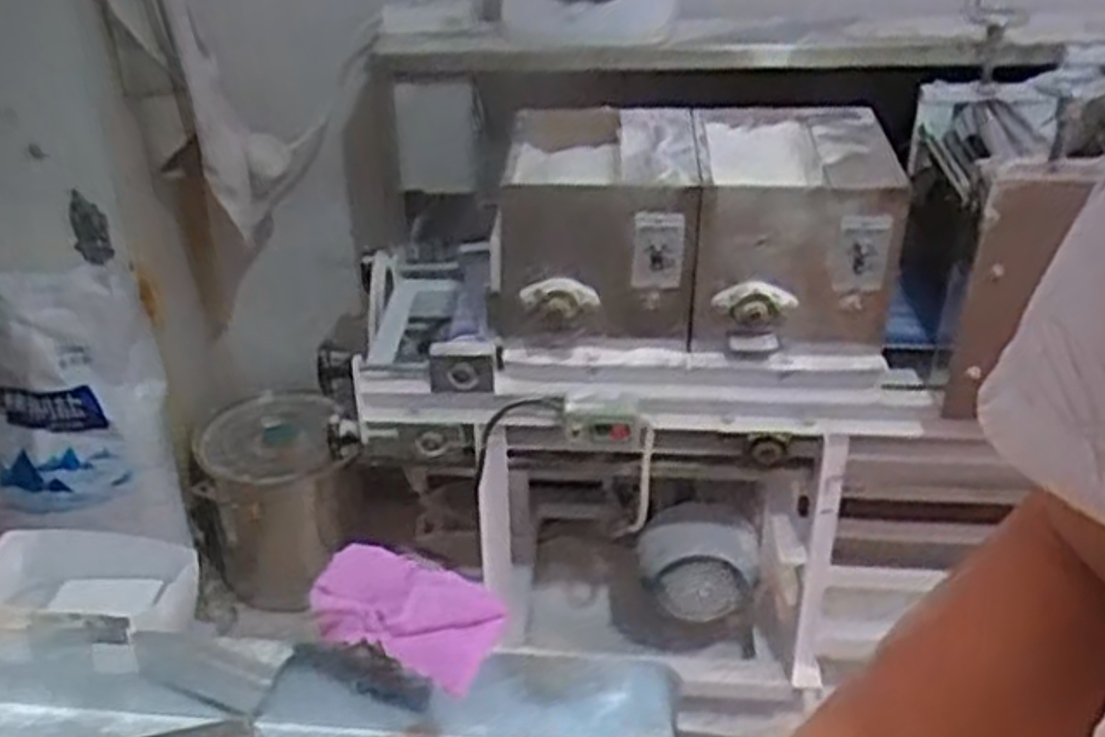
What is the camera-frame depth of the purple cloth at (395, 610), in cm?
81.2
